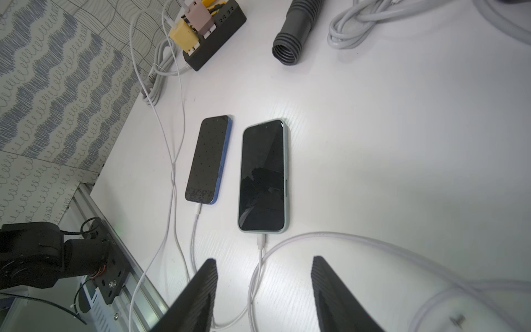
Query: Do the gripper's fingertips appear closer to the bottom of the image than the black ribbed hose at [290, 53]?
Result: Yes.
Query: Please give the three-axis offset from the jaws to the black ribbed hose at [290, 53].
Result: Approximately 4.1 cm right, 10.0 cm up and 27.8 cm forward.
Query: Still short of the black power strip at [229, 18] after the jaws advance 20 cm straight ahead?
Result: Yes
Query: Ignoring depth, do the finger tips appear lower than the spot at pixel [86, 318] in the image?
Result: No.
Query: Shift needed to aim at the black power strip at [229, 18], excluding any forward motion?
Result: Move 7.4 cm left and 16.5 cm up to align with the black power strip at [229, 18].
